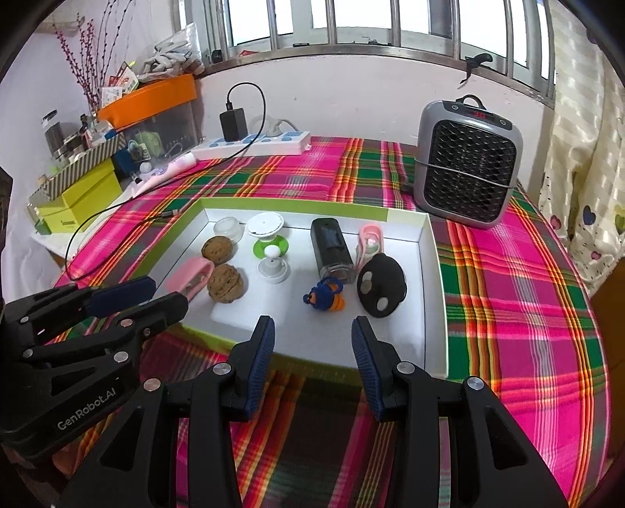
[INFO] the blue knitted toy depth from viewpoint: 16.4 centimetres
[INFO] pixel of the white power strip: column 257, row 146
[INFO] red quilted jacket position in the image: No red quilted jacket in this image
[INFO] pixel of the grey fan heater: column 468, row 164
